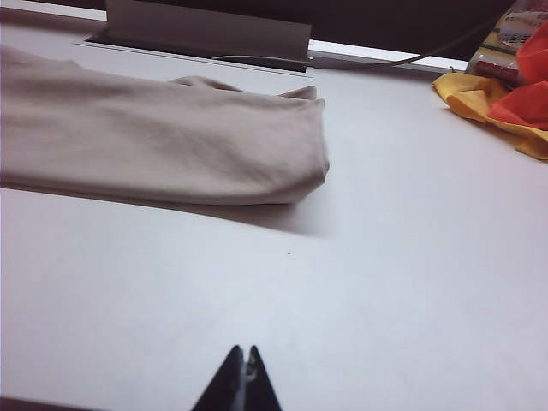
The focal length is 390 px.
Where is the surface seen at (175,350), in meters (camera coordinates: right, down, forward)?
(-0.060, 0.085, 0.228)

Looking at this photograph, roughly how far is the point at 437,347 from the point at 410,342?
0.017m

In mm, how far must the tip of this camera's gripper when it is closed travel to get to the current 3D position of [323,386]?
145

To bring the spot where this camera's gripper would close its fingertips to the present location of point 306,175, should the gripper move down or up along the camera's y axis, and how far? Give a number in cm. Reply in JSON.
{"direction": "up", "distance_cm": 6.1}

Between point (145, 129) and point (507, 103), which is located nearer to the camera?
point (145, 129)

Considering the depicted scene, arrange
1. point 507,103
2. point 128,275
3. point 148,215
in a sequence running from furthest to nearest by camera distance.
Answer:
point 507,103
point 148,215
point 128,275

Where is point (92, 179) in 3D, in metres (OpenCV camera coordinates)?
(-0.160, -0.021, 0.335)

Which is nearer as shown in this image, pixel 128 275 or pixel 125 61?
pixel 128 275

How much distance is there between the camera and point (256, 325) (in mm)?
248

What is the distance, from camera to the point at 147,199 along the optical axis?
335mm

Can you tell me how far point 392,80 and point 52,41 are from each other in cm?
57.1

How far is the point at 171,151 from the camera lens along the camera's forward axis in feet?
1.224

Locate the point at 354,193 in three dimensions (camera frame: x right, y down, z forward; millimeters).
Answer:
(74, -10, 381)

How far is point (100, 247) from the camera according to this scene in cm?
28.5

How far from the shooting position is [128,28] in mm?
710

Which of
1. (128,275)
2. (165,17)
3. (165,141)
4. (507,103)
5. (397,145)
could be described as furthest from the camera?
(165,17)

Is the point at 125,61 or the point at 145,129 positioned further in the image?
the point at 125,61

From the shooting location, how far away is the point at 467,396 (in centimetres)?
22.6

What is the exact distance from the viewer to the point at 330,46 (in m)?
0.751

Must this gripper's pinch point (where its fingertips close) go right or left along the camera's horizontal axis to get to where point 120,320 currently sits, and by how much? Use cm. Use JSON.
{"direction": "left", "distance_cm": 8.8}

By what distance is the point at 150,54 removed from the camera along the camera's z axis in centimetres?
64.2

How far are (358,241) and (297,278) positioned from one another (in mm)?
71

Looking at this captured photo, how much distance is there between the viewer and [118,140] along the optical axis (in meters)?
0.389

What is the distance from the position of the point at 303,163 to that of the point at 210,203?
0.282ft

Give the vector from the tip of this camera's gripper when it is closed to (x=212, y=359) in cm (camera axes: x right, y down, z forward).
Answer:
(-2.9, 5.3, 13.1)

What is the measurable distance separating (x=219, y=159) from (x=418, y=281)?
19.7 cm

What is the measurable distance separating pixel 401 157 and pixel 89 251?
33.9 centimetres
